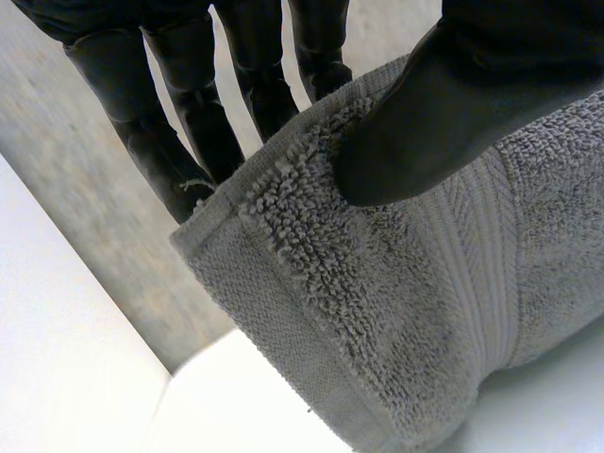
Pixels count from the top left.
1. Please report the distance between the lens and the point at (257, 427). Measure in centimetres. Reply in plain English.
Seen from the camera, the point at (257, 427) lies at a depth of 39.1 cm.
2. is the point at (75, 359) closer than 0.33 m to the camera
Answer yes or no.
no
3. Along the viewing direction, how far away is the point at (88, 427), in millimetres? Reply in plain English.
In camera coordinates, the point at (88, 427) has a depth of 440 mm.
